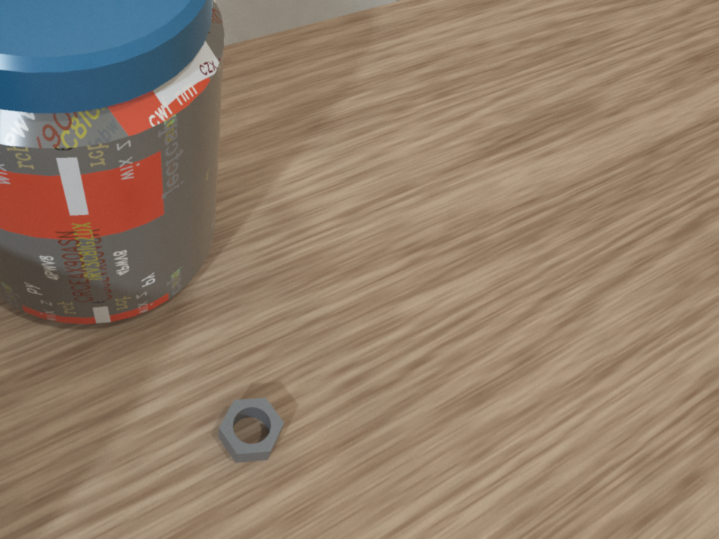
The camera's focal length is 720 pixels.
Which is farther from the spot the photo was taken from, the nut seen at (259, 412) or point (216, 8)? The nut seen at (259, 412)
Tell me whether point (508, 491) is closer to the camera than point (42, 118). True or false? False
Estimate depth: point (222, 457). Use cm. Approx. 20.7 cm
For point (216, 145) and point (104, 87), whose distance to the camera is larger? Point (216, 145)
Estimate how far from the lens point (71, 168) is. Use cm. Approx. 15.4 cm
